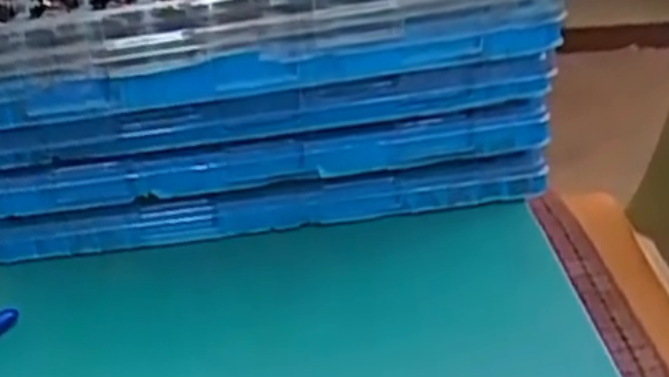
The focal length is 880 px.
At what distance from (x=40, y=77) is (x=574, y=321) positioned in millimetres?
456

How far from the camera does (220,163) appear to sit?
1.799 ft

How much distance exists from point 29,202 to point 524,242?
1.132 feet

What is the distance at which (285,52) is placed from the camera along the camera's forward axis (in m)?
0.507

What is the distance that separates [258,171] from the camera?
0.560 m

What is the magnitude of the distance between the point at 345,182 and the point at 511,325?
0.211 m

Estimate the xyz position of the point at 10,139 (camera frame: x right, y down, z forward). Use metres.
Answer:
(-0.190, -0.029, 0.500)

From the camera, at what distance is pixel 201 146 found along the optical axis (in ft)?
1.753

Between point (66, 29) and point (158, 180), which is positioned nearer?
point (66, 29)

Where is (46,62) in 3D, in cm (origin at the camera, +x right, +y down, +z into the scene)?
(-16.1, -7.1, 47.7)

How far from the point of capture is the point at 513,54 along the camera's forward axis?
54.2 centimetres

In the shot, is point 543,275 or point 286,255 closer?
point 286,255

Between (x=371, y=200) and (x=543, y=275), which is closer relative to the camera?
(x=371, y=200)

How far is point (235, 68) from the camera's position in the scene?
504mm

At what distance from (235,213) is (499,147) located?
0.174 m

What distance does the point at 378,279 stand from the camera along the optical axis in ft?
2.115

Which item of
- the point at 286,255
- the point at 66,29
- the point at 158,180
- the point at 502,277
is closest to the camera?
the point at 66,29

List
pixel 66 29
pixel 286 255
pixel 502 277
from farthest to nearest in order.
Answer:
pixel 502 277 > pixel 286 255 > pixel 66 29

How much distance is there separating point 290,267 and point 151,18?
206 mm

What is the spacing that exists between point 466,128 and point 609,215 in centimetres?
56.1

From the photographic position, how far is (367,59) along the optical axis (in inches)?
20.47

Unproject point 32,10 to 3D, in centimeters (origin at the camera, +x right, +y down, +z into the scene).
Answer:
(-18.7, -11.1, 52.7)

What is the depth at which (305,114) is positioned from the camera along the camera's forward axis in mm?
539
